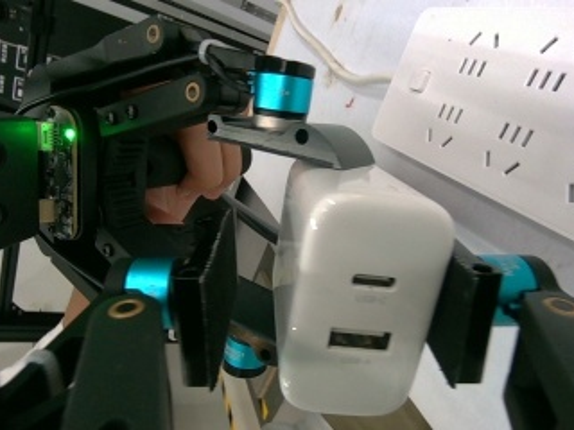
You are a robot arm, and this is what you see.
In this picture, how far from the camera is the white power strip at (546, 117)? 16.8 centimeters
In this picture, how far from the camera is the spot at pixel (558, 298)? 8.4 centimeters
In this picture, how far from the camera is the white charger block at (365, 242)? 5.7 centimeters
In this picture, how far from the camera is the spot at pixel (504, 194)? 17.8 centimeters
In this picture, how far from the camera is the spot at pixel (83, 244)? 13.3 centimeters
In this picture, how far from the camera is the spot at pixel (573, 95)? 16.0 centimeters
